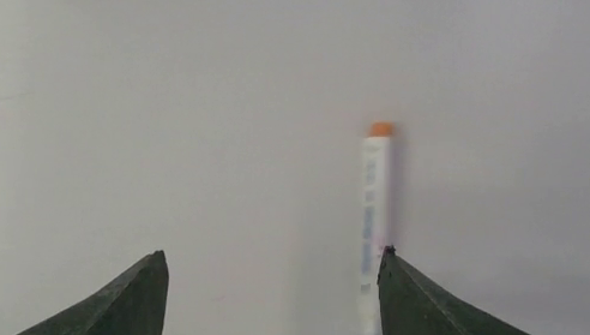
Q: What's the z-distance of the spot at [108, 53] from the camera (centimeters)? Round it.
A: around 23 centimeters
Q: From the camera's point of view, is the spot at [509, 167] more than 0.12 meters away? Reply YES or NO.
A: YES
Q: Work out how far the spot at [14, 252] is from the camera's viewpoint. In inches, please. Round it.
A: around 9 inches
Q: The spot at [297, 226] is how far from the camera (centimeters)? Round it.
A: around 25 centimeters
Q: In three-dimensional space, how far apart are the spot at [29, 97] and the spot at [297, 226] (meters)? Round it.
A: around 0.13 meters
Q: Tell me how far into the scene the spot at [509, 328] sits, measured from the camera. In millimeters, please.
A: around 93 millimeters
